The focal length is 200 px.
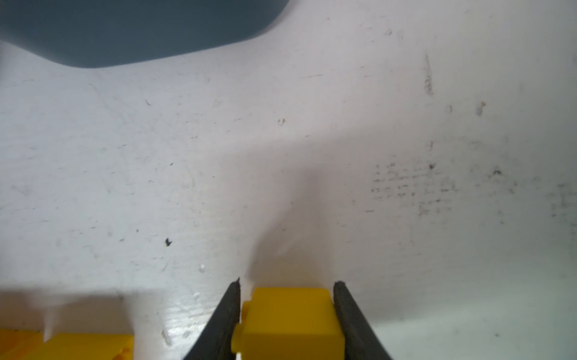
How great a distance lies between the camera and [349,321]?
7.0 cm

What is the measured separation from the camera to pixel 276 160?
108 mm

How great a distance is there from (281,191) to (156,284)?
7.9 centimetres

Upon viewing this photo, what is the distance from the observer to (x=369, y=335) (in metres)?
0.064

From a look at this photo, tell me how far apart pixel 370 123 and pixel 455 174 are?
53 millimetres

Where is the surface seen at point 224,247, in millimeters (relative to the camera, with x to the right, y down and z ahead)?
(-33, 34, 106)

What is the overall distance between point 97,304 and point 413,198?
0.173 metres

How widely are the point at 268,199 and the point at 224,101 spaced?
2.11 inches

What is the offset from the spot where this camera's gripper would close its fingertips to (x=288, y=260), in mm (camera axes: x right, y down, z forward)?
(1, -9, 13)

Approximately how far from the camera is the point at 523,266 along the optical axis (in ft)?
0.362

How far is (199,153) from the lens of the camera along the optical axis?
0.347ft

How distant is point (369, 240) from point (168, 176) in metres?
0.111

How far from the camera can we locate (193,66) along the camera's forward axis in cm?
10.6

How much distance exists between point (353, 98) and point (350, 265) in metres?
0.084

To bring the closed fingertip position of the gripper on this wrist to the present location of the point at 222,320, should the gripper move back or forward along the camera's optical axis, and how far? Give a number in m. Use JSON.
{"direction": "back", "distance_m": 0.024}

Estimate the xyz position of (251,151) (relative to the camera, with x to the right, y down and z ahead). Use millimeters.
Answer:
(-19, -13, 107)

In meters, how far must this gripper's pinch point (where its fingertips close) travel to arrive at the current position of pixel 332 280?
0.028

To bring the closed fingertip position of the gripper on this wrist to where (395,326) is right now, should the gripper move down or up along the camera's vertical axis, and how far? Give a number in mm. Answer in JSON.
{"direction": "down", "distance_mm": 25}

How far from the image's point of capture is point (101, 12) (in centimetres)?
6.4

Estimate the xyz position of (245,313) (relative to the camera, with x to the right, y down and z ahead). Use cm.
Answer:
(-1.9, 5.6, 8.8)

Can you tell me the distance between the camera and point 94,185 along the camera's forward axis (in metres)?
0.103

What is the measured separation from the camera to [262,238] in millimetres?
107
